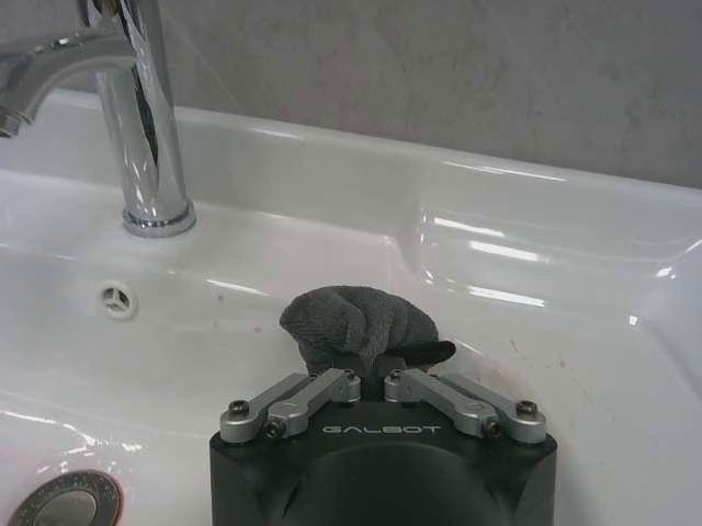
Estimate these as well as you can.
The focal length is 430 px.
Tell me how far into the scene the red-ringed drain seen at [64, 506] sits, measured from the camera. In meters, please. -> 0.272 meters.
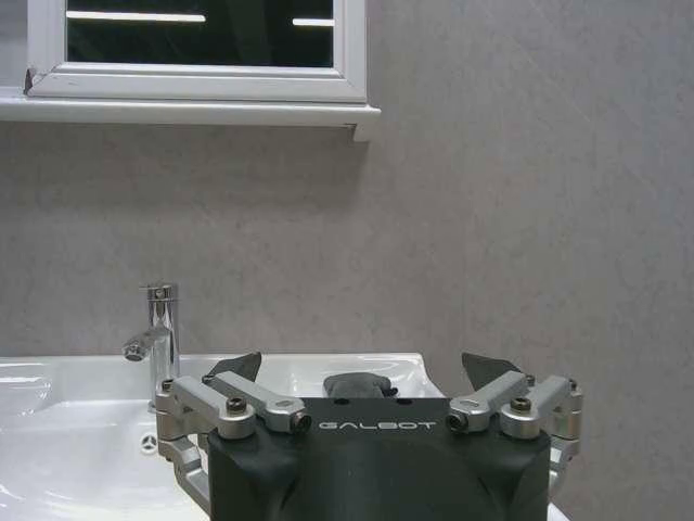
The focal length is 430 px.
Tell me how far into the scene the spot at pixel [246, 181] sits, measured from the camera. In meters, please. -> 0.709 meters.
